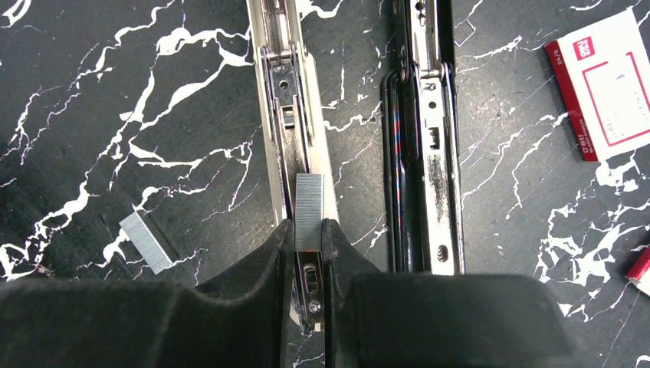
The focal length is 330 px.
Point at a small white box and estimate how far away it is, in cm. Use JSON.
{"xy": [599, 57], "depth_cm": 16.9}
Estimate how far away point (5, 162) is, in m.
0.190
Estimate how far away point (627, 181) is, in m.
0.184
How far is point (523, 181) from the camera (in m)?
0.185
